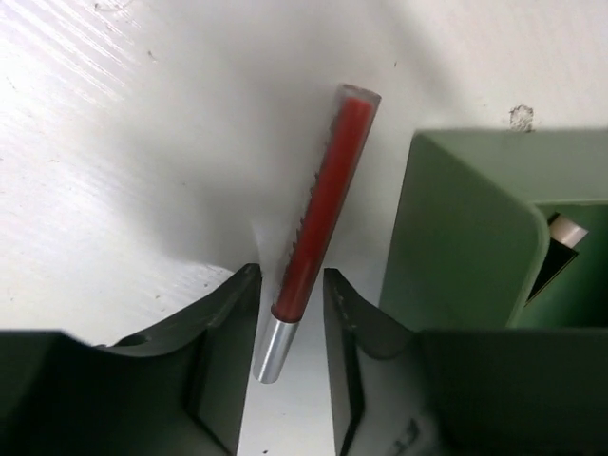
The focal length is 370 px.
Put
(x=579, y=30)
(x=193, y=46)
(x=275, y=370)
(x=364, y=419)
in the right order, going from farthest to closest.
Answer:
(x=275, y=370) → (x=579, y=30) → (x=193, y=46) → (x=364, y=419)

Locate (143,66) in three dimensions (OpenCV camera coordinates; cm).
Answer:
(-4.5, -4.6, 10.3)

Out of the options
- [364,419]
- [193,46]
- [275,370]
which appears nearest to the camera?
[364,419]

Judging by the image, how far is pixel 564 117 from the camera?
143 millimetres

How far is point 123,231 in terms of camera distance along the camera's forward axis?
128 mm

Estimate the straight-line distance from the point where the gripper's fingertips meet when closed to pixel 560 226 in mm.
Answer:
121

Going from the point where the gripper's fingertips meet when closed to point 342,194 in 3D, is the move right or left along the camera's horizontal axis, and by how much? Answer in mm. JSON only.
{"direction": "right", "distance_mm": 19}

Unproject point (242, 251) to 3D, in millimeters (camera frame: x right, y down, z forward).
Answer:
(-23, 8, 143)

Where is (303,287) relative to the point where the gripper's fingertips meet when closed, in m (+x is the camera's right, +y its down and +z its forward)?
(0.006, 0.005, -0.002)

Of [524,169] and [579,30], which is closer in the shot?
[524,169]

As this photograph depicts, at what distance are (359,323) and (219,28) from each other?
0.087 meters

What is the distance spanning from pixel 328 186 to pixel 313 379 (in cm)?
11.4

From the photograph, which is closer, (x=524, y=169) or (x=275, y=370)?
(x=524, y=169)

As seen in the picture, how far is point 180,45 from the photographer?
10.3 cm

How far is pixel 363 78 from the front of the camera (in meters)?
0.119

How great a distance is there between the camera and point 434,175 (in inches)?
4.75

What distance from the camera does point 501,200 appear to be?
91 mm

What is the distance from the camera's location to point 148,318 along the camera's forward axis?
15.0 centimetres

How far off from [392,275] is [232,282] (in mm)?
71

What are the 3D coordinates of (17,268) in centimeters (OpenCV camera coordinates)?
(-9.8, 1.3, 12.7)

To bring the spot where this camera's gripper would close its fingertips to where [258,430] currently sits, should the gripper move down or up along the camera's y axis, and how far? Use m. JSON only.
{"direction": "down", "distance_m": 0.096}

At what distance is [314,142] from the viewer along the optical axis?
12.6cm

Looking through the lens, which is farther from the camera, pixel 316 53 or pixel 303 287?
pixel 303 287

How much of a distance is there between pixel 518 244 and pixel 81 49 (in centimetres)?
12.1

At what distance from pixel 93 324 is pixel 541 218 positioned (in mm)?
155

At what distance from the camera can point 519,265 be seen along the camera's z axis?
86 mm

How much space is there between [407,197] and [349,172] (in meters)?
0.028
